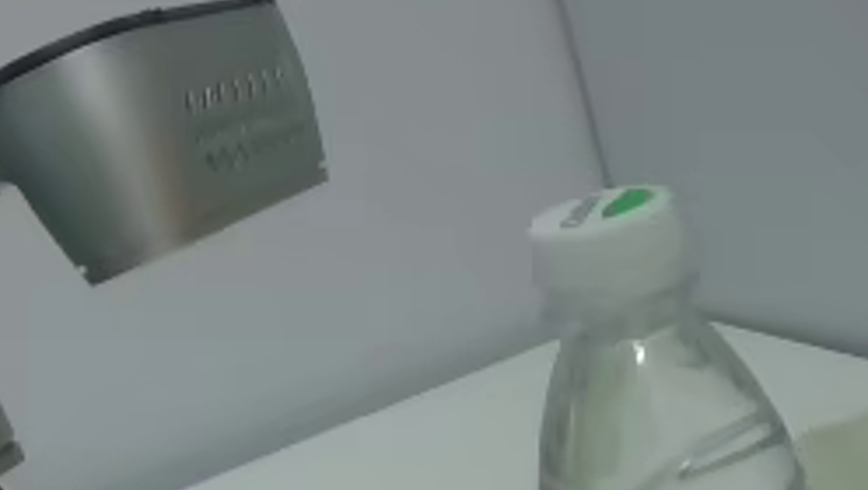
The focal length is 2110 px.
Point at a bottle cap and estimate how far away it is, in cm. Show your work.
Position in the image: (610, 246)
Edges: (536, 265), (682, 228)
Span in the image = sqrt((682 - 536)^2 + (265 - 228)^2) = 151 px
Actual span ≈ 3.0 cm
Distance from the camera = focal length * actual span / span in the image = 2110 * 3.0 / 151 = 41.9 cm
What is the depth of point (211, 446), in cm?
94.5
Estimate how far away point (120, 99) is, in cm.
39.5
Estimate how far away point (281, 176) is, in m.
0.42
